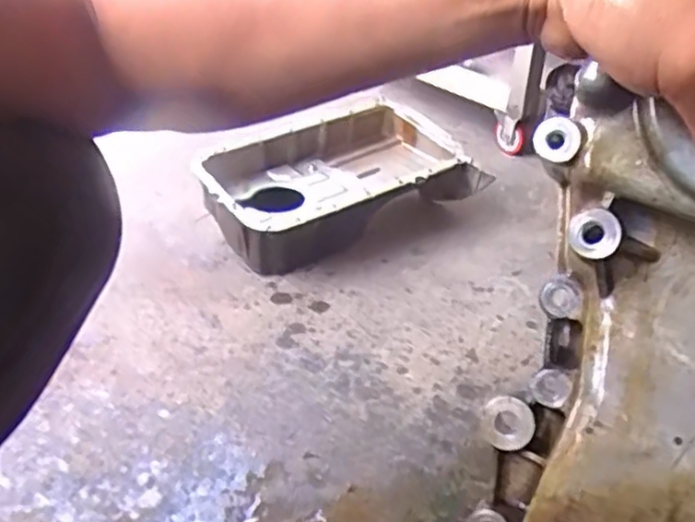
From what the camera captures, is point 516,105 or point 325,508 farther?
point 516,105

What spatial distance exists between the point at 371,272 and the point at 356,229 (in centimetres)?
9.3

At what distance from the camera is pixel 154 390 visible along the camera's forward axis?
83.5 cm

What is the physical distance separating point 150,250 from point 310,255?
0.252m

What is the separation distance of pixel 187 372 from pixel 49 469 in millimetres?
191

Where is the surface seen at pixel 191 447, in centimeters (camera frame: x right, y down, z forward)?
(-16.8, 20.1, 75.8)

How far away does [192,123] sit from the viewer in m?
0.365

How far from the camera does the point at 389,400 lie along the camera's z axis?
32.48 inches

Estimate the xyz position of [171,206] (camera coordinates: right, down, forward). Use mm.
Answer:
(-302, -94, 1213)

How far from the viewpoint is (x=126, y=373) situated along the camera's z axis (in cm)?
86.0

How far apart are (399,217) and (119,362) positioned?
557 millimetres

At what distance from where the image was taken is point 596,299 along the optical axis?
0.974 feet

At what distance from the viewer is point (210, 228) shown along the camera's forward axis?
1160mm

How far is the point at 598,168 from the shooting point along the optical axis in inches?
11.10

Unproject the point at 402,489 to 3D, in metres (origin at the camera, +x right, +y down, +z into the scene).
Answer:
(0.056, 0.231, 0.713)

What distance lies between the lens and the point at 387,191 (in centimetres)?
110.9

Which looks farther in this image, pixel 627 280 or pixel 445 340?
pixel 445 340

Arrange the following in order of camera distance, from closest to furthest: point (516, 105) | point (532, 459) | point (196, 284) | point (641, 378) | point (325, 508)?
point (641, 378), point (532, 459), point (325, 508), point (196, 284), point (516, 105)

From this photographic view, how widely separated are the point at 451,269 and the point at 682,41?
0.859m

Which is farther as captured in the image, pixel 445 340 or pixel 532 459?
pixel 445 340

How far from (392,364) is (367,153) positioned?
49.8 centimetres

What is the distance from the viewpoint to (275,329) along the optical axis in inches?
37.20

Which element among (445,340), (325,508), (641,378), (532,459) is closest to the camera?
(641,378)
